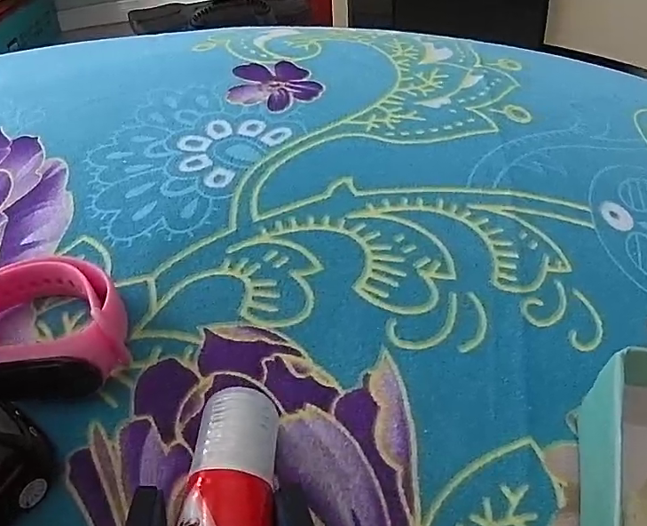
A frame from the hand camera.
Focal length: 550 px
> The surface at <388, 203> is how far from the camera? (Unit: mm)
I'd estimate 192 millimetres.
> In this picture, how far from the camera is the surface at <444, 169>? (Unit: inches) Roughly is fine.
Roughly 8 inches.
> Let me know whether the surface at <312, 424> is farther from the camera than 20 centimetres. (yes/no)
no
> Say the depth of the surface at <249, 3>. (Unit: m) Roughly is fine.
It's roughly 0.86 metres from the lens.
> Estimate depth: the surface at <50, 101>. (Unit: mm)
256 millimetres from the camera.
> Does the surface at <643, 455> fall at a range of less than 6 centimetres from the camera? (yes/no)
no
